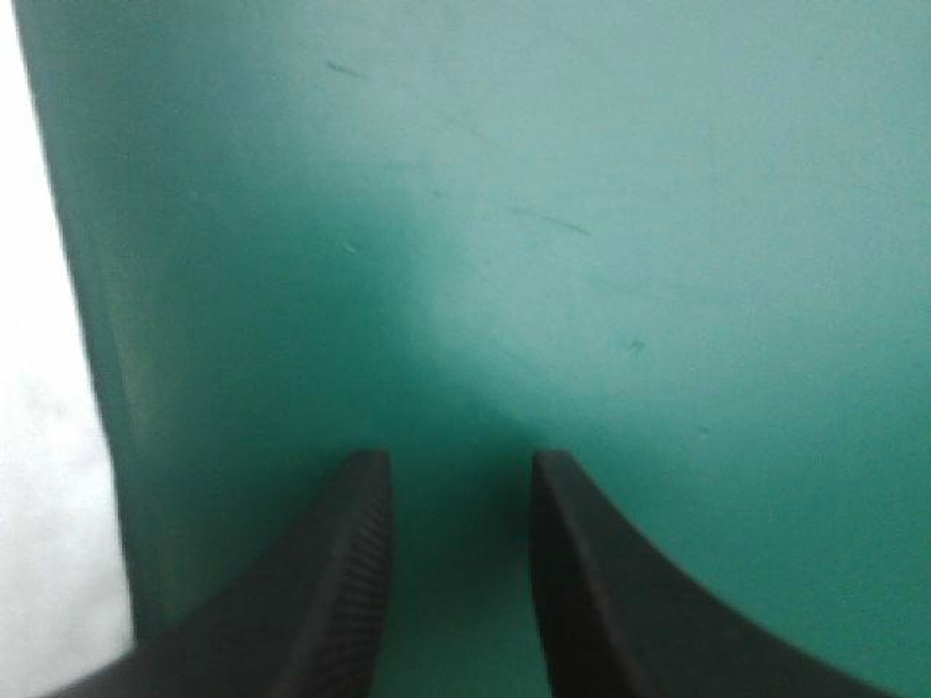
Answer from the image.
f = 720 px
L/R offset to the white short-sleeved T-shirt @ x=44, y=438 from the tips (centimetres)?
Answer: Left 6.7cm.
